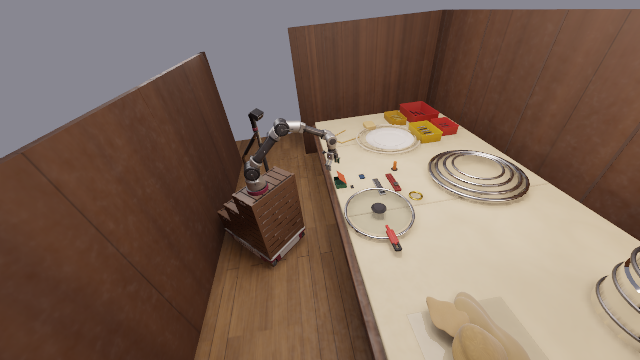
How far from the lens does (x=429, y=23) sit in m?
3.139

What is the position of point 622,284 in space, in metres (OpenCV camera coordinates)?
(1.295, 0.448, 0.998)

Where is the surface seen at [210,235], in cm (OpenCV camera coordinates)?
(-110.5, 56.0, 235.4)

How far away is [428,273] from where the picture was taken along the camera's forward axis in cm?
132.7

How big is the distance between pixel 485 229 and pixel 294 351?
1.608 m

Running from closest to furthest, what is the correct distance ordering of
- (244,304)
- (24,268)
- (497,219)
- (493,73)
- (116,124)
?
1. (24,268)
2. (116,124)
3. (497,219)
4. (244,304)
5. (493,73)

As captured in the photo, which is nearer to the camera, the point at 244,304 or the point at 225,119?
the point at 244,304

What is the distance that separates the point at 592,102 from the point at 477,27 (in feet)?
4.742

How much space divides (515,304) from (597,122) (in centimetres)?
152.3

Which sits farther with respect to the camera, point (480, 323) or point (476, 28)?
point (476, 28)

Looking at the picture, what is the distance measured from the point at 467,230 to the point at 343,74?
8.809 ft

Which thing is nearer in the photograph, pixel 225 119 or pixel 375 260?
pixel 375 260

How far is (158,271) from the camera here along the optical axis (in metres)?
1.518

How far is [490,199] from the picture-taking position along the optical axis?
1682mm

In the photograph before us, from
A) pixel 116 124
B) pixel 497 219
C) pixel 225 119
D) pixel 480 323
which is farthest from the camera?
pixel 225 119

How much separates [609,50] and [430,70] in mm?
2134

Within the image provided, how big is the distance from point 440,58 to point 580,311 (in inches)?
125.89

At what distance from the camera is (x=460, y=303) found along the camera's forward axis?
109.5 centimetres

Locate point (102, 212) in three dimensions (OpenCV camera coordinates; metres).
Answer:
(-1.099, 0.164, 1.178)

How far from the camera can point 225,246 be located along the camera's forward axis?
2590 millimetres

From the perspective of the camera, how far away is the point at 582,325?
1.064 meters

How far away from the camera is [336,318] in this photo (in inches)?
74.64

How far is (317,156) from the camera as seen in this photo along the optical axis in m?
3.958
